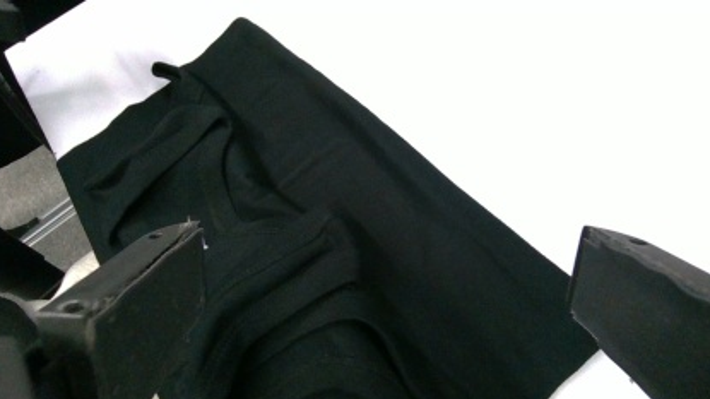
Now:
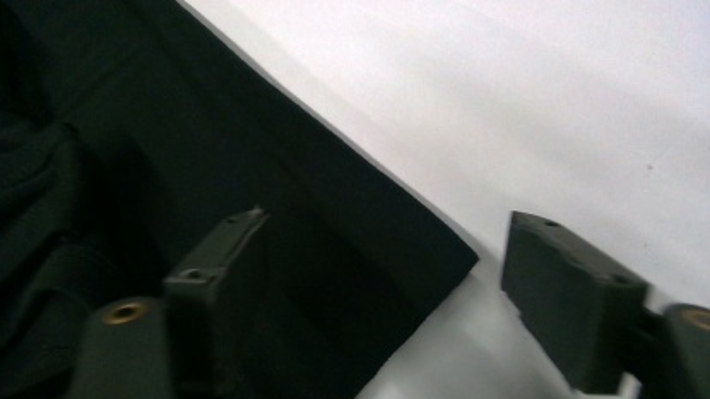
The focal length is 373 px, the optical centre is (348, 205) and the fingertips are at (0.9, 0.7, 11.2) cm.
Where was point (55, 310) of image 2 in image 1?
[334, 332]
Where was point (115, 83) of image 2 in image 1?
[326, 167]
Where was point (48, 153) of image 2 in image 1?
[323, 226]
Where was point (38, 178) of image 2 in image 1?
[316, 244]
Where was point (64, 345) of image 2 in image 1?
[351, 354]
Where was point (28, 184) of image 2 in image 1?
[310, 247]
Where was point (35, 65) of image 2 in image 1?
[253, 145]
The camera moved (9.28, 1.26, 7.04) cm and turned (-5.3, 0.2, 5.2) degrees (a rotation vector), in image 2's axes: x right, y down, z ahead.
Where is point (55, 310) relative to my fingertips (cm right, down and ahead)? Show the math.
Match in image 1: (334, 332)
Lens distortion: small
With the camera's turn undone = (334, 332) rotated by (5.3, -0.2, -5.2) degrees = (343, 295)
Disparity in x = 343 - 55 = 288 px
Pixels from centre = 343 - 348 = -5 px
Depth = (focal length * move right - pixels from centre * move ahead) / disparity = (373 * 9.28 - (-5) * 7.04) / 288 = (3461.44 - (-35.2)) / 288 = 3496.64 / 288 = 12.1 cm
Right of the camera = (x - centre x) * depth / focal length = (55 - 348) * 12.1 / 373 = -9.5 cm
Down from the camera = (y - centre y) * depth / focal length = (310 - 205) * 12.1 / 373 = 3.4 cm
From the fingertips = (right, down, depth) - fingertips = (-9.5, 3.4, 12.1) - (0.9, 0.7, 11.2) = (-10.4, 2.7, 0.9) cm
Is that point where the fingertips would close? no
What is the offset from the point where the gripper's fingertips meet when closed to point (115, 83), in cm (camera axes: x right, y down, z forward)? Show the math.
Match in image 1: (326, 167)
Lens distortion: small
With the camera's turn undone = (326, 167) rotated by (5.3, -0.2, -5.2) degrees = (319, 134)
Disparity in x = 319 - 115 = 204 px
Pixels from centre = 319 - 348 = -29 px
Depth = (focal length * move right - pixels from centre * move ahead) / disparity = (373 * 9.28 - (-29) * 7.04) / 204 = (3461.44 - (-204.16)) / 204 = 3665.6 / 204 = 18.0 cm
Right of the camera = (x - centre x) * depth / focal length = (115 - 348) * 18.0 / 373 = -11.2 cm
Down from the camera = (y - centre y) * depth / focal length = (83 - 205) * 18.0 / 373 = -5.9 cm
From the fingertips = (right, down, depth) - fingertips = (-11.2, -5.9, 18.0) - (0.9, 0.7, 11.2) = (-12.1, -6.6, 6.8) cm
Is that point where the fingertips would close? no
